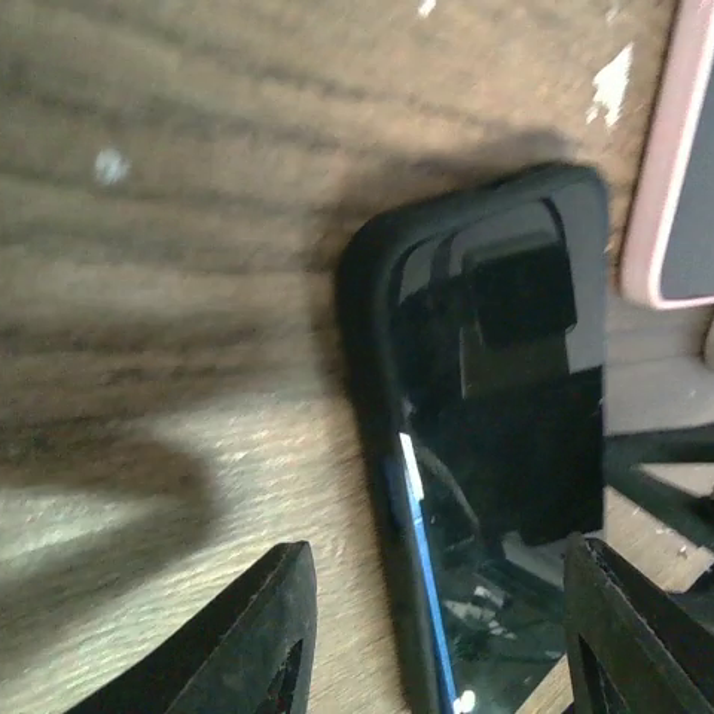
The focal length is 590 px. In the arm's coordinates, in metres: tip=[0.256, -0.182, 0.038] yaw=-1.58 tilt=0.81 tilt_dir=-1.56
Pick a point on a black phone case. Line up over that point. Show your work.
Black phone case: at (375, 249)
Spot straight below the gripper: (322, 494)
Offset right in the picture ≈ 0.010 m
Offset up in the picture ≈ 0.048 m
Picture right, in the arm's axes = (cos(yaw), sin(yaw)) = (cos(-1.58), sin(-1.58)) = (-0.009, -1.000)
Picture up, in the arm's axes = (-sin(yaw), cos(yaw)) = (1.000, -0.009)
Move = offset right × picture right + offset up × picture up = 0.010 × (-0.009, -1.000) + 0.048 × (1.000, -0.009) = (0.048, -0.010) m
Goal = tip + move = (0.256, -0.182) + (0.048, -0.010) = (0.304, -0.192) m
Distance to move = √(0.048² + (-0.010)²) = 0.049 m
Already lined up (within 0.02 m)? 0.049 ≥ 0.02, so no
